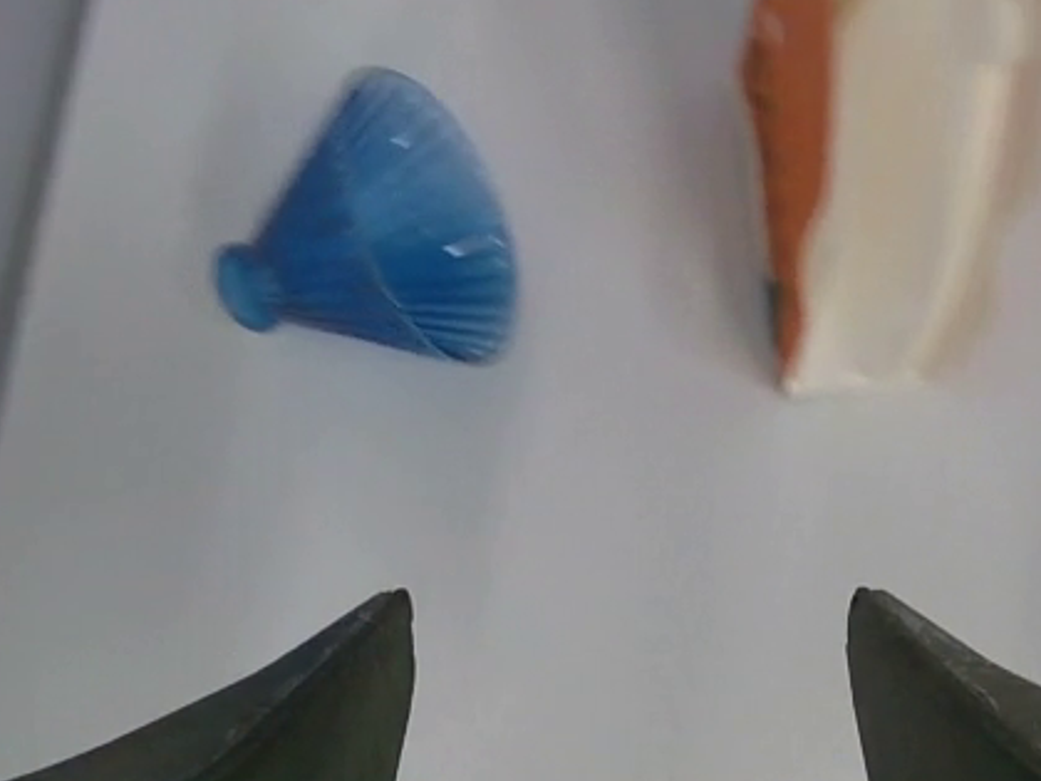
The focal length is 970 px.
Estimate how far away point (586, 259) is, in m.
0.35
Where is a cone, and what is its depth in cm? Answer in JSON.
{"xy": [382, 246], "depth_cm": 29.2}
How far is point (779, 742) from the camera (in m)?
0.32
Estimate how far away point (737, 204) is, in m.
0.35
